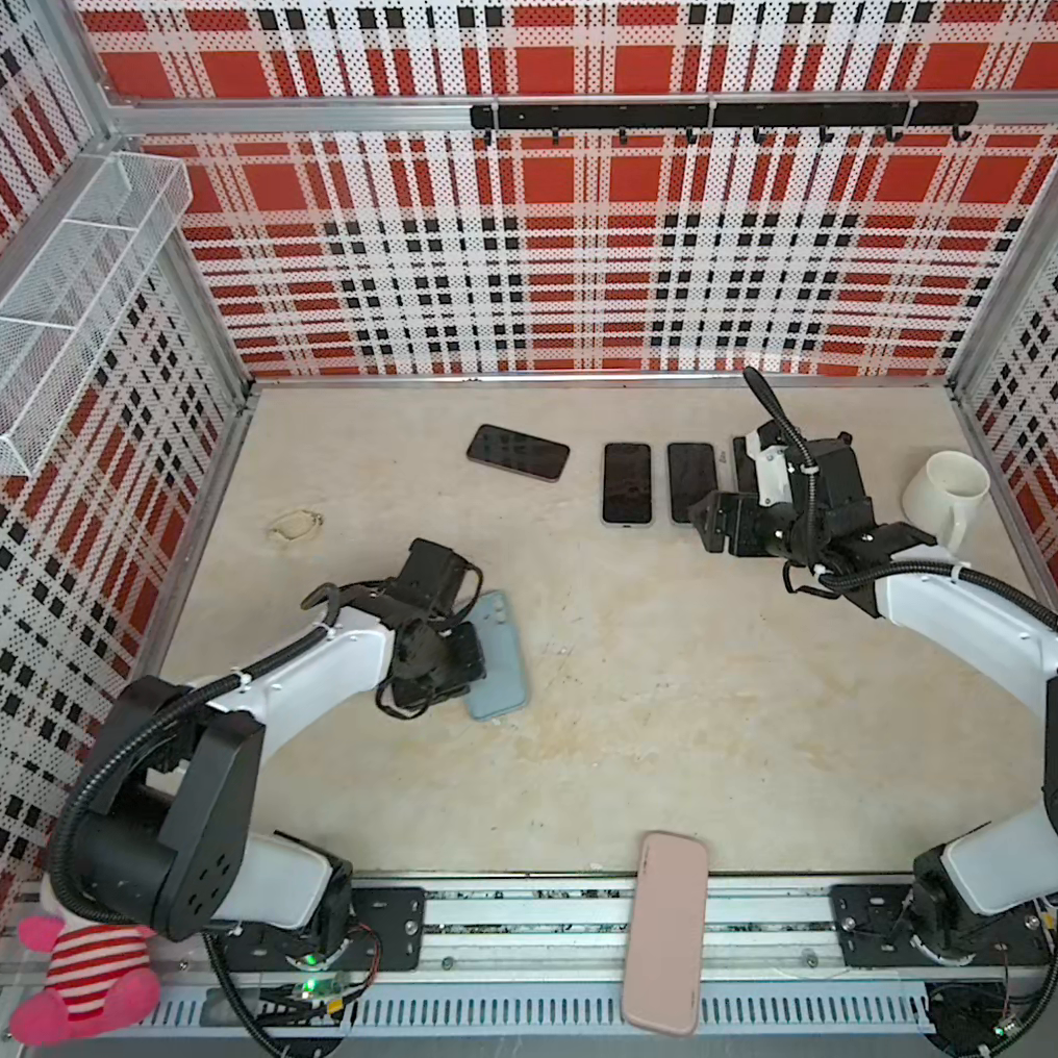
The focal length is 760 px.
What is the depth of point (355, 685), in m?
0.601
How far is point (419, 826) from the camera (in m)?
0.818
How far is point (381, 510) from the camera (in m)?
1.093
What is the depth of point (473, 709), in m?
0.875
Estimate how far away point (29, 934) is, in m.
0.686
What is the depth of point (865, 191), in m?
1.026
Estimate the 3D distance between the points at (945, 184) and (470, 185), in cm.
63.0
